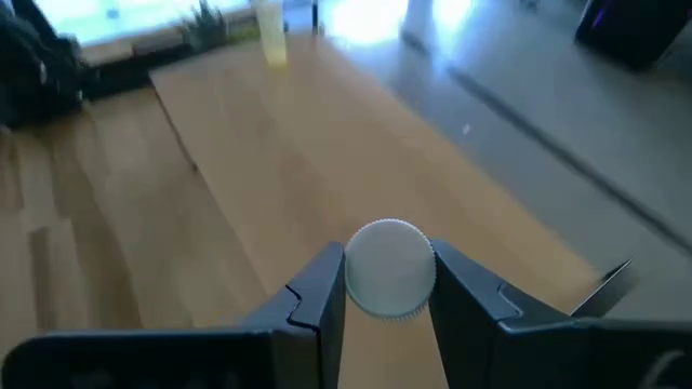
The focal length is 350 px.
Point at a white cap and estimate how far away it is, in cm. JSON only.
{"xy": [390, 254], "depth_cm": 9.8}
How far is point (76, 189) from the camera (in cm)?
44.6
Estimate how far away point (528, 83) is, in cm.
197.8
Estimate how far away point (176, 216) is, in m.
0.43
